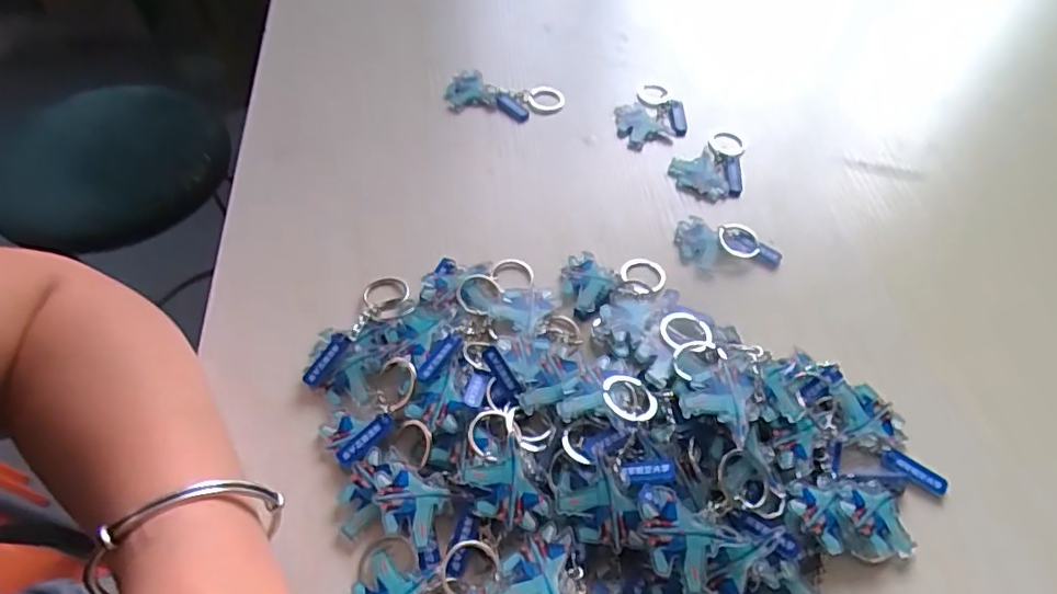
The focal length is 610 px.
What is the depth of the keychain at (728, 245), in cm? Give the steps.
Edge pixels: (672, 239), (782, 258)
Actual span ≈ 6.7 cm
Span in the image = sqrt((782 - 672)^2 + (258 - 239)^2) = 112 px
Depth = focal length * actual span / span in the image = 610 * 6.7 / 112 = 36.5 cm
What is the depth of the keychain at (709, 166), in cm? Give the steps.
Edge pixels: (667, 172), (742, 172)
Actual span ≈ 5.0 cm
Span in the image = 742 - 667 = 75 px
Depth = focal length * actual span / span in the image = 610 * 5.0 / 75 = 40.7 cm
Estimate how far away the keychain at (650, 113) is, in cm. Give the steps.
Edge pixels: (615, 125), (683, 105)
Actual span ≈ 5.1 cm
Span in the image = sqrt((683 - 615)^2 + (125 - 105)^2) = 71 px
Depth = focal length * actual span / span in the image = 610 * 5.1 / 71 = 43.8 cm
